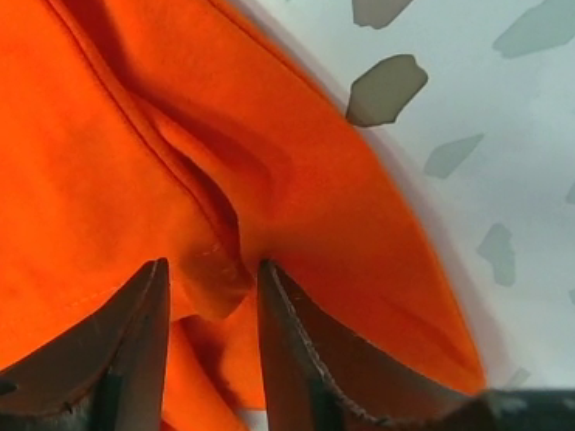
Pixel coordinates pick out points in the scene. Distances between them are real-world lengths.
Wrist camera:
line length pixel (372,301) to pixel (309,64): 6.2cm.
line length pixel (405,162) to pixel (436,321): 4.3cm.
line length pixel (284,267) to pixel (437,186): 4.2cm.
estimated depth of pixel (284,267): 15.5cm.
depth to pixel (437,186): 14.3cm.
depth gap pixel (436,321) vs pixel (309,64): 2.5cm.
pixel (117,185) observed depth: 14.6cm.
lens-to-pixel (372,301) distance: 15.8cm.
